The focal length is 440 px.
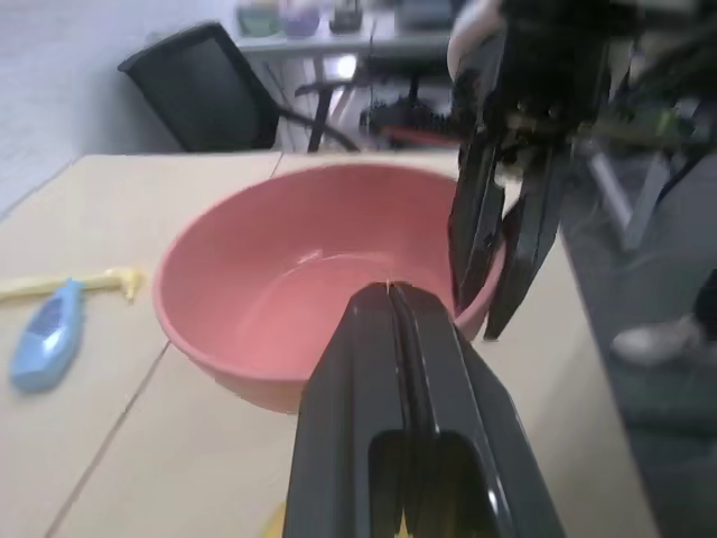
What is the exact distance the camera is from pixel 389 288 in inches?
3.44

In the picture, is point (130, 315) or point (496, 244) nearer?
point (496, 244)

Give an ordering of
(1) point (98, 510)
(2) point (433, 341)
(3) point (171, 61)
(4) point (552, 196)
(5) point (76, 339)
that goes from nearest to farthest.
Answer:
(2) point (433, 341), (4) point (552, 196), (1) point (98, 510), (5) point (76, 339), (3) point (171, 61)

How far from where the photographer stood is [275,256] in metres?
0.220

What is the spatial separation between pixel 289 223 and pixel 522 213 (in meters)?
0.117

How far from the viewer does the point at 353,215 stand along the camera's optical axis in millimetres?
224

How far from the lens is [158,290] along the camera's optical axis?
163mm

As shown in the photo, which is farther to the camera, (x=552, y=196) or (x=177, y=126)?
(x=177, y=126)

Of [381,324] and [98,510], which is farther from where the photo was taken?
[98,510]

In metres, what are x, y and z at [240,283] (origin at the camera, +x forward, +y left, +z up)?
(0.210, 0.056, -0.006)

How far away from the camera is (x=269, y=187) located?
0.214 metres

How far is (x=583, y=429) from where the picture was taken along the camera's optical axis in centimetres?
30.9

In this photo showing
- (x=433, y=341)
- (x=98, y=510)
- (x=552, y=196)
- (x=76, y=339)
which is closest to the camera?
(x=433, y=341)

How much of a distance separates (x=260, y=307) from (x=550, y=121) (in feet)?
0.475

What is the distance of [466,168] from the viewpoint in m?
0.160

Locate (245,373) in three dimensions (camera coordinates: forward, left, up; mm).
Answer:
(125, 32, -29)

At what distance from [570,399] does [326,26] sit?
3.916 ft

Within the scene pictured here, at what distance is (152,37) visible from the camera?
864mm

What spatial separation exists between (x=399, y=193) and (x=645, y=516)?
0.793 ft

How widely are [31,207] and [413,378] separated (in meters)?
0.793

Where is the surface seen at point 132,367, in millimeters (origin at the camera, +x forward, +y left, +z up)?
(395, 203, -87)

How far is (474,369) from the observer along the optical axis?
0.067m

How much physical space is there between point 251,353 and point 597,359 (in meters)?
0.288
